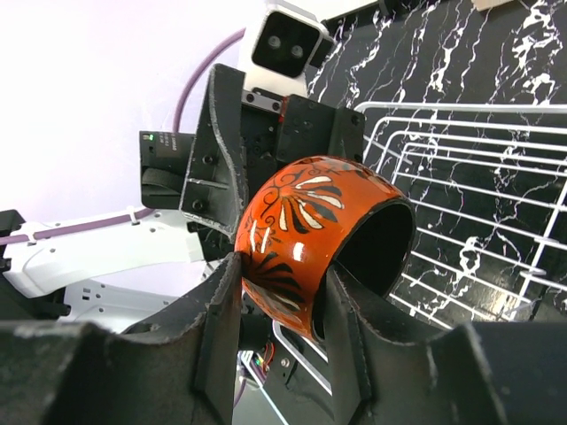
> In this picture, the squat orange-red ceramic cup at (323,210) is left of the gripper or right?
right
